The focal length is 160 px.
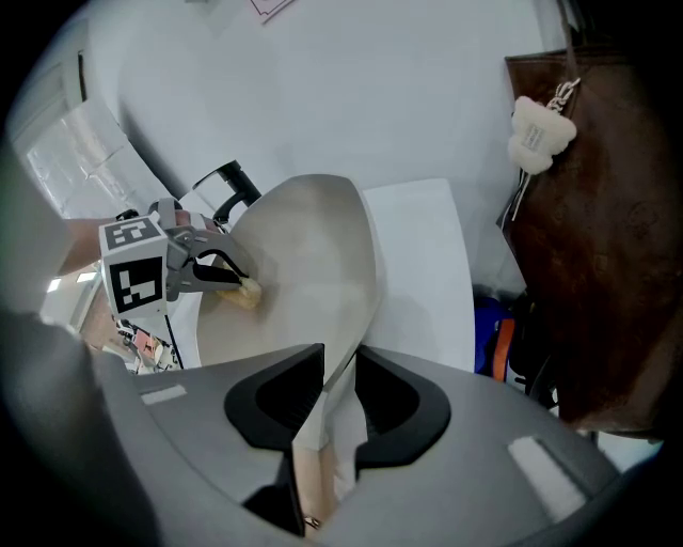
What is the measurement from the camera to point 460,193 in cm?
23.5

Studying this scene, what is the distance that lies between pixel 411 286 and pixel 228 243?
0.734 ft

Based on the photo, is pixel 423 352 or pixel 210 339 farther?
pixel 210 339

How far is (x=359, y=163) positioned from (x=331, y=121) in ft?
0.290

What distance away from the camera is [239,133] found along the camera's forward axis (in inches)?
10.04

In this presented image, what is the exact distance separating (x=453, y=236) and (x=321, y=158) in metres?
0.266

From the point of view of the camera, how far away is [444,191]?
0.639 feet

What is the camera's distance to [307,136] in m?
0.243

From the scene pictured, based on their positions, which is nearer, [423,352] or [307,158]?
[423,352]

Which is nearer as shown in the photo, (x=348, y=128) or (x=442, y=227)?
(x=442, y=227)

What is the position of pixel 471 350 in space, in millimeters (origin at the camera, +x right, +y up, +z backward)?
(97, -62, -96)

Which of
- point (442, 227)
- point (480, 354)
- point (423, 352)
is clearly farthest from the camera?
point (480, 354)

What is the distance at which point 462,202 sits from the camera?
9.66 inches

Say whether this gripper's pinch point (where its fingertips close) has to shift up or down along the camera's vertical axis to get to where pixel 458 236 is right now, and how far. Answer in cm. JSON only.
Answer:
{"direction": "up", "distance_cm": 8.8}

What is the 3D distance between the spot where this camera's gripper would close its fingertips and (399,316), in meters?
0.067

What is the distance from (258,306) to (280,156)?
0.996 feet

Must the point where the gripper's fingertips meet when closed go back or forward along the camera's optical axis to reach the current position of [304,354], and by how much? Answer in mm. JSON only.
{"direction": "back", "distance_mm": 22}

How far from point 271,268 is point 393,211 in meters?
0.213

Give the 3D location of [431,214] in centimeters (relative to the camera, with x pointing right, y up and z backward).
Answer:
(11.3, 7.0, -18.4)

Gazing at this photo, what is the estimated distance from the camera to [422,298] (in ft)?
0.451

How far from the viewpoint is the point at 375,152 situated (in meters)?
0.236

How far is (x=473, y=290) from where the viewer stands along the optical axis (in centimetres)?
41.8

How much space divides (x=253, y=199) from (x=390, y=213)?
0.855 feet

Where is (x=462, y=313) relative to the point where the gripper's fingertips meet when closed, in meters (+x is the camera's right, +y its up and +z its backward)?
(0.106, 0.016, -0.007)

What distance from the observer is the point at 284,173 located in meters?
0.322

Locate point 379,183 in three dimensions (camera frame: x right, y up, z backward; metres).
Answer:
(0.068, 0.161, -0.278)

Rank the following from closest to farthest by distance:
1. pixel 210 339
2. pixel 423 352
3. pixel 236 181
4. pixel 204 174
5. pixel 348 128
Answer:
pixel 423 352
pixel 210 339
pixel 348 128
pixel 236 181
pixel 204 174
